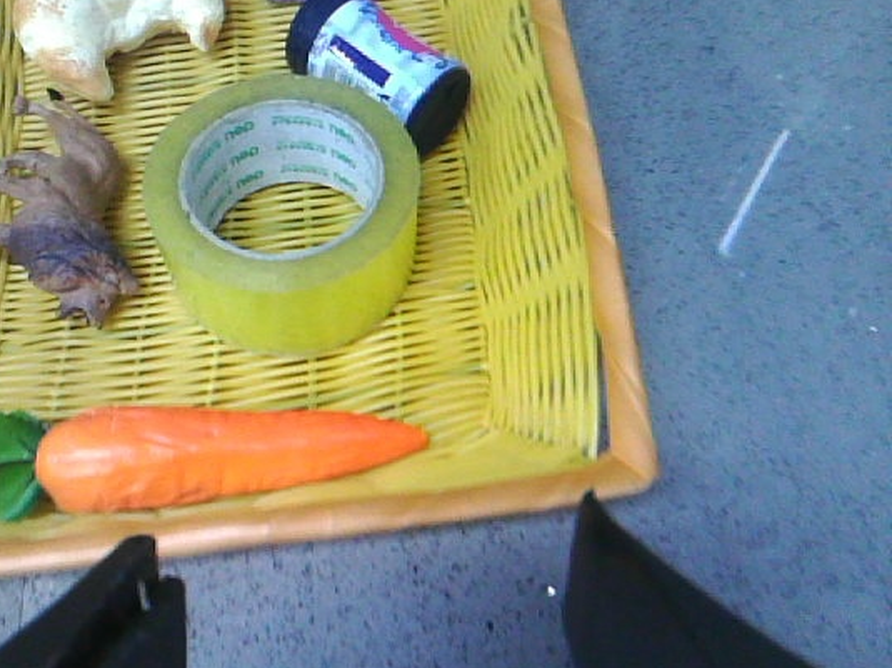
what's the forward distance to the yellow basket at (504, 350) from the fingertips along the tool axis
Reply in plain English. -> 0.214 metres or so.
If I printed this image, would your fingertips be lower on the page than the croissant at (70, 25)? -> Yes.
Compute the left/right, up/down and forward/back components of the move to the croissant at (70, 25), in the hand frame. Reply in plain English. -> 0.135 metres left, 0.083 metres up and 0.311 metres forward from the fingertips.
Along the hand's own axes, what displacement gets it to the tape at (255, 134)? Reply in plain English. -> Measured from the fingertips in the gripper's frame, the tape at (255, 134) lies 0.048 metres left, 0.039 metres up and 0.273 metres forward.
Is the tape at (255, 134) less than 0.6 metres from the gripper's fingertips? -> yes
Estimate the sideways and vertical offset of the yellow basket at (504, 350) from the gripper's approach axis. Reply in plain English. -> Aligning the claw with the yellow basket at (504, 350) in the tool frame takes 0.056 metres right and 0.040 metres down.
